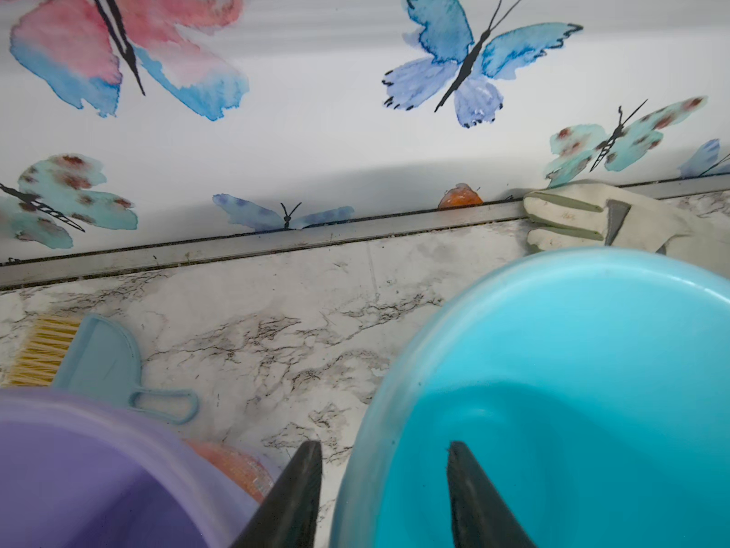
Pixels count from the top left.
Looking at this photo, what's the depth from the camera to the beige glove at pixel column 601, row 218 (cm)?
About 33.9 centimetres
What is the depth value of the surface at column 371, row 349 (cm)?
About 28.5 centimetres
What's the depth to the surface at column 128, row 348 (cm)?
About 28.3 centimetres
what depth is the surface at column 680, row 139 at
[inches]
About 12.3 inches
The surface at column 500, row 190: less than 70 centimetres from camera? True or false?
True
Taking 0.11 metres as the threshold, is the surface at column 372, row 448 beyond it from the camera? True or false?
False
